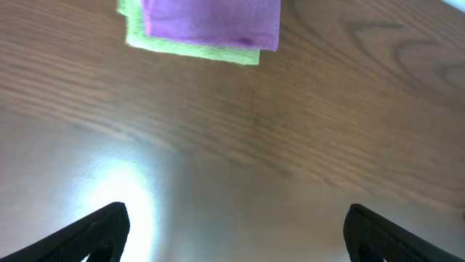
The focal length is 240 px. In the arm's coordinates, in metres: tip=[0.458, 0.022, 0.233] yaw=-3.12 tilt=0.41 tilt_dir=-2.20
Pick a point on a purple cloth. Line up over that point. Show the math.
Purple cloth: pixel (219, 22)
Where the gripper would land: (189, 132)
Offset right in the picture: about 0.030 m
Offset up in the picture: about 0.129 m
Picture right, in the arm's axes = (cos(yaw), sin(yaw)) = (cos(-3.12), sin(-3.12)) = (-1.000, -0.022)
Picture up, in the arm's axes = (-sin(yaw), cos(yaw)) = (0.022, -1.000)
Move = offset right * picture right + offset up * picture up = 0.030 * (-1.000, -0.022) + 0.129 * (0.022, -1.000) = (-0.027, -0.130) m
Target = tip + move = (0.458, 0.022) + (-0.027, -0.130) = (0.431, -0.108) m
Length of the move = sqrt((-0.027)^2 + (-0.130)^2) = 0.133 m
Lined up before the move (within 0.02 m)? 0.133 >= 0.02, so no
